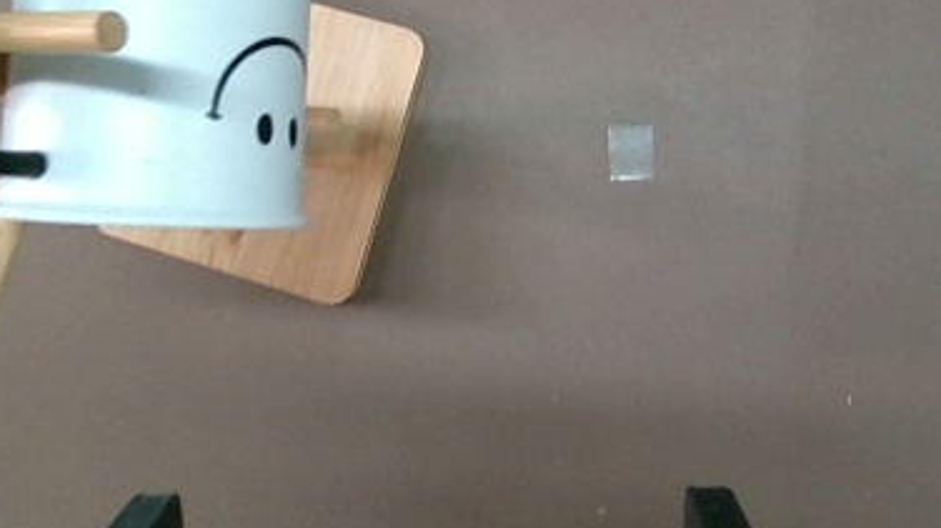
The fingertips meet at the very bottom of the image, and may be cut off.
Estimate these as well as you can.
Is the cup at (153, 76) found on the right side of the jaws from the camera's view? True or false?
false
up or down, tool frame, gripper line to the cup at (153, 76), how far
Just 7.5 cm up.
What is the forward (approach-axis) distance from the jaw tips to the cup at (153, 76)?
10.9 cm ahead.
